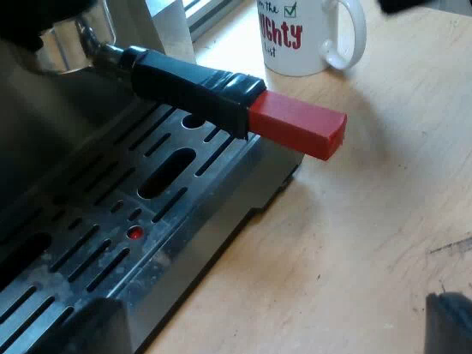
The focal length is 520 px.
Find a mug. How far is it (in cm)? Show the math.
Position in the image: (299, 29)
Edges: (261, 38), (366, 38)
Size in pixels = 366 - 261 = 105 px
Real size ≈ 10.7 cm
Distance = focal length × real size / size in pixels = 520 × 10.7 / 105 = 53.0 cm
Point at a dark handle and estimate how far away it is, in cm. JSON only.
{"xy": [221, 96], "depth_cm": 25.9}
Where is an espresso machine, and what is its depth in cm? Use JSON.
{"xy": [120, 193], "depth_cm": 36.4}
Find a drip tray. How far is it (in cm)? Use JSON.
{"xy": [129, 222], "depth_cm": 34.6}
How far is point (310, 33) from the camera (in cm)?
50.2
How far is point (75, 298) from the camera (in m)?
0.308
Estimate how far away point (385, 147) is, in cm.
45.9
